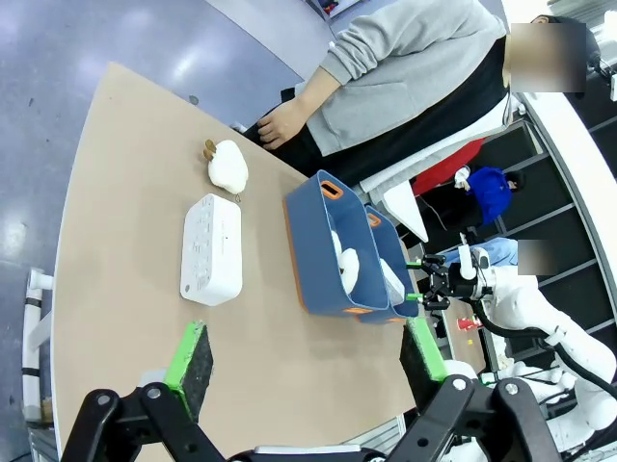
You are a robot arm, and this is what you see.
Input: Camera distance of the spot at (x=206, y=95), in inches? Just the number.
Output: 80.9
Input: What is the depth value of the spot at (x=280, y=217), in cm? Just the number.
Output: 67.0
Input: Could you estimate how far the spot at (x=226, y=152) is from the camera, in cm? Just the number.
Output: 54.1
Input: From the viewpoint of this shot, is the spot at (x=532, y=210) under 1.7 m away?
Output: nope
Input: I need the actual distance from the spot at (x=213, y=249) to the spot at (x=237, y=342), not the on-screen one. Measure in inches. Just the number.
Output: 5.9
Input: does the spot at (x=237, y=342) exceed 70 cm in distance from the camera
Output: nope
